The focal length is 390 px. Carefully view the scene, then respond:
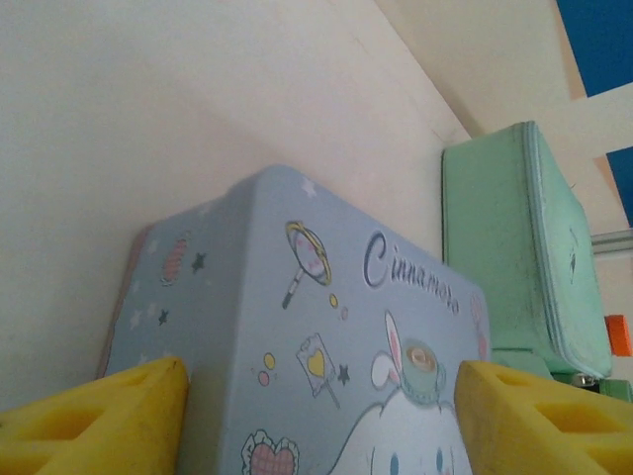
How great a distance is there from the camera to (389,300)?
0.14 metres

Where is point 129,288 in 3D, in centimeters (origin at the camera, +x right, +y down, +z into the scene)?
(-7.1, 2.0, 14.5)

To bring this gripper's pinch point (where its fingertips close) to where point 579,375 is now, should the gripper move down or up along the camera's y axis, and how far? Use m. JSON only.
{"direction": "down", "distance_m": 0.112}

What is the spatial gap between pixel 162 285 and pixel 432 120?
369 mm

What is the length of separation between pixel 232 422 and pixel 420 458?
0.09 m

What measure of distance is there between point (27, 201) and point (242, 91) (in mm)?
123

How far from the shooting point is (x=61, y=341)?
0.13 m

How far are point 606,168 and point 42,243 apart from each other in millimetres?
703

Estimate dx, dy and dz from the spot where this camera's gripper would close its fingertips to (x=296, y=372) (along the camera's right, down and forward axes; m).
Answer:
(-0.007, 0.000, 0.005)

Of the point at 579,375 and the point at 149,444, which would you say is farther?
the point at 579,375

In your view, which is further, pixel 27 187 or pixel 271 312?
pixel 27 187

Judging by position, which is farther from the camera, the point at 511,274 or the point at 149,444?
the point at 511,274

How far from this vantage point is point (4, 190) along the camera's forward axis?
0.13 meters

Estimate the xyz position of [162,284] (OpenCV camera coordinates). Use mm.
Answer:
(-50, 16, 125)

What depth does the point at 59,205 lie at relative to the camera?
5.41 inches

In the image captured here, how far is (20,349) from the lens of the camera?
122mm

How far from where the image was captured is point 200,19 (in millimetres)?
202

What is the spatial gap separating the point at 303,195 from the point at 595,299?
48.9 centimetres

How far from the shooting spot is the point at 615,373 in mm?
667

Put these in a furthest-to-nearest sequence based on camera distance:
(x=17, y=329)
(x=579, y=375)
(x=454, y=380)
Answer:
(x=579, y=375) > (x=454, y=380) > (x=17, y=329)

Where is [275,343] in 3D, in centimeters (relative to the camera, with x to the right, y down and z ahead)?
(-1.0, 2.7, 9.5)

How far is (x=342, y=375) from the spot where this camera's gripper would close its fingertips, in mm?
20

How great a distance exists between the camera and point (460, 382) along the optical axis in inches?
3.59

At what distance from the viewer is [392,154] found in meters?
0.34

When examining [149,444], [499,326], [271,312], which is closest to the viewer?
[149,444]

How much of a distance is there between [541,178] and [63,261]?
1.153 feet

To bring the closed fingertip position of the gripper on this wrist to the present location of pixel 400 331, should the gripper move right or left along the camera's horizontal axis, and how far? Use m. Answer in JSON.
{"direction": "right", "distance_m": 0.028}
